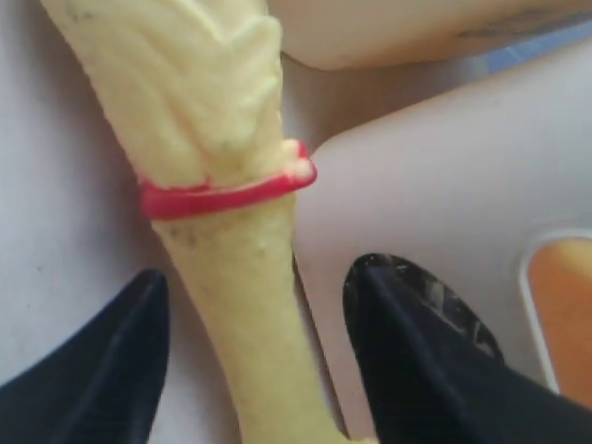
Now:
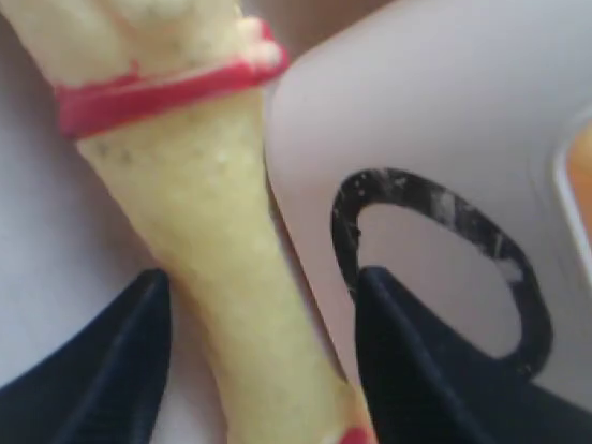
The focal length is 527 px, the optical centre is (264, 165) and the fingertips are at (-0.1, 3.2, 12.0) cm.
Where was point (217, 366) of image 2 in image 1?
[242, 411]
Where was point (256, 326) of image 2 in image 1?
[278, 382]
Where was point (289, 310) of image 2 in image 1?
[304, 371]
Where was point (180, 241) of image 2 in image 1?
[226, 309]
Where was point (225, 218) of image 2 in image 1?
[262, 292]
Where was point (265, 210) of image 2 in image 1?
[291, 287]
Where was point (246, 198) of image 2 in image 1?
[278, 278]
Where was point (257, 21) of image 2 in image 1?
[296, 142]
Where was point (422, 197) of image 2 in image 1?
[418, 283]
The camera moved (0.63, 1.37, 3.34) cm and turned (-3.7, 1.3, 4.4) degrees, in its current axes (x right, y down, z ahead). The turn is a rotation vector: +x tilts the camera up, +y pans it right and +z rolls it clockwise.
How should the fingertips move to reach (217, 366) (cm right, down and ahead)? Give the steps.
Match in image 1: (242, 411)
Lens distortion: small
Without the rotation = (242, 411) rotated by (3.7, -1.3, -4.4) degrees = (248, 372)
Parallax in x = 248 - 217 = 31 px
Pixels from centre = 248 - 264 = -16 px
Depth = (focal length × move right - pixels from centre × move ahead) / parallax = (527 × 0.63 - (-16) × 3.34) / 31 = (332.01 - (-53.44)) / 31 = 385.45 / 31 = 12.4 cm
Right of the camera = (x - centre x) × depth / focal length = (217 - 264) × 12.4 / 527 = -1.1 cm
Down from the camera = (y - centre y) × depth / focal length = (366 - 165) × 12.4 / 527 = 4.7 cm
Offset = (right, down, depth) - fingertips = (-1.1, 4.7, 12.4) - (-0.1, 3.2, 12.0) = (-1.0, 1.5, 0.4) cm
Is that point where the fingertips would close? maybe
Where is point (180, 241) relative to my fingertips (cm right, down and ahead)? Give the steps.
Match in image 1: (226, 309)
Lens distortion: small
Without the rotation = (226, 309) rotated by (3.7, -1.3, -4.4) degrees = (224, 276)
Parallax in x = 224 - 180 = 44 px
Pixels from centre = 224 - 264 = -40 px
Depth = (focal length × move right - pixels from centre × move ahead) / parallax = (527 × 0.63 - (-40) × 3.34) / 44 = (332.01 - (-133.6)) / 44 = 465.61 / 44 = 10.6 cm
Right of the camera = (x - centre x) × depth / focal length = (180 - 264) × 10.6 / 527 = -1.7 cm
Down from the camera = (y - centre y) × depth / focal length = (241 - 165) × 10.6 / 527 = 1.5 cm
Offset = (right, down, depth) - fingertips = (-1.7, 1.5, 10.6) - (-0.1, 3.2, 12.0) = (-1.6, -1.7, -1.4) cm
Is that point where the fingertips would close? no
